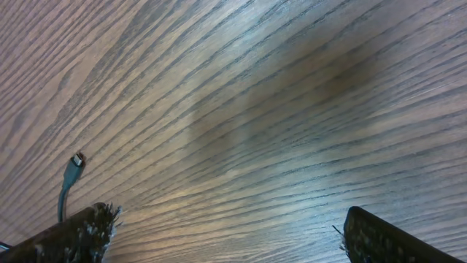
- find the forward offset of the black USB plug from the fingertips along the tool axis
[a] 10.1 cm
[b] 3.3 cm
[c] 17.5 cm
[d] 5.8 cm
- [a]
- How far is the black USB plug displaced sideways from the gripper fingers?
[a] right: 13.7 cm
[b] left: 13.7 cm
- [b]
